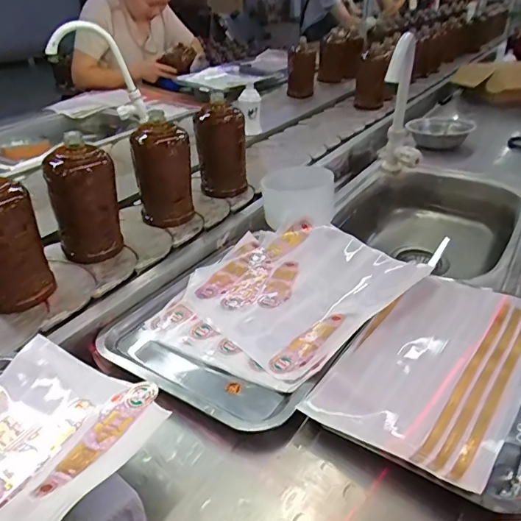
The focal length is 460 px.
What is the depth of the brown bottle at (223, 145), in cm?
88.9
